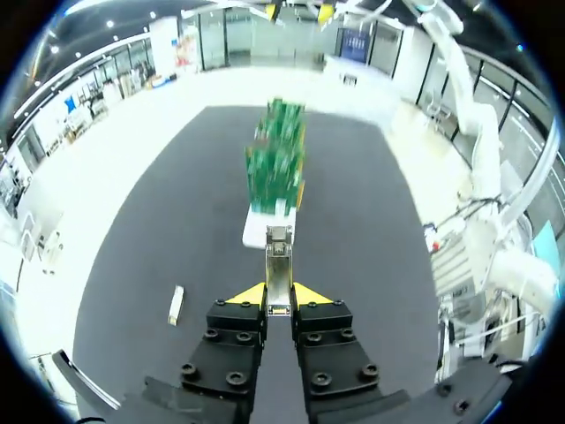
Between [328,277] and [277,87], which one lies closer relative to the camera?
[328,277]

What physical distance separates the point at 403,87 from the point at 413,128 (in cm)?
228.6

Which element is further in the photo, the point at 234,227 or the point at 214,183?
the point at 214,183

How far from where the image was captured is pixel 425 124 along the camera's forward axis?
2.92m

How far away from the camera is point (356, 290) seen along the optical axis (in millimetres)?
254

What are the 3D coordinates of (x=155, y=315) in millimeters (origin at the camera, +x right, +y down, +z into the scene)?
(-195, 153, 201)

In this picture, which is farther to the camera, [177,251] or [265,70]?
[265,70]

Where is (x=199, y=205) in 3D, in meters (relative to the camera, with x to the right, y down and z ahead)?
(-0.162, -0.019, 0.328)

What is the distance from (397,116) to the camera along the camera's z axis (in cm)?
275.2

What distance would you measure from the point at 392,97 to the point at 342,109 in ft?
2.27

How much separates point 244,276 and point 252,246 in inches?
1.96

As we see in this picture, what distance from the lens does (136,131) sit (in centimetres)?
207.1

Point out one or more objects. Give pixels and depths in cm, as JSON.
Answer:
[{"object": "optical module", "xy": [279, 264], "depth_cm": 11.7}]

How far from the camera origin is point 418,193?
59.37 inches

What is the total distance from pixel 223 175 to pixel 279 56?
17.440 feet

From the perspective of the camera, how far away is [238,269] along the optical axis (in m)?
0.26

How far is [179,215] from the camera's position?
31.1 cm

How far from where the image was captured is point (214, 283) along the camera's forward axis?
247 millimetres
